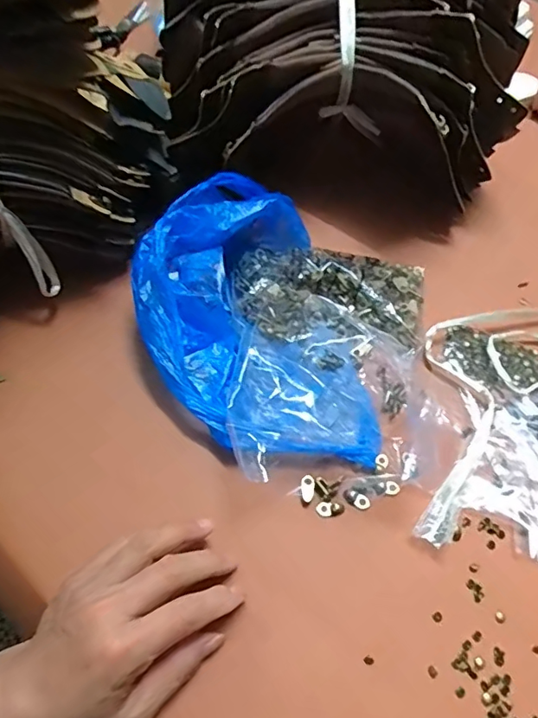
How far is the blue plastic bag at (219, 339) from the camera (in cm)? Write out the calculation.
Edge pixels: (224, 172), (332, 458)
True size ≈ 23.2 cm
Size in pixels = √((332 − 224)² + (458 − 172)²) = 306 px
Focal length ≈ 510 px
Distance from the camera = focal length × true size ÷ size in pixels = 510 × 23.2 ÷ 306 = 38.7 cm
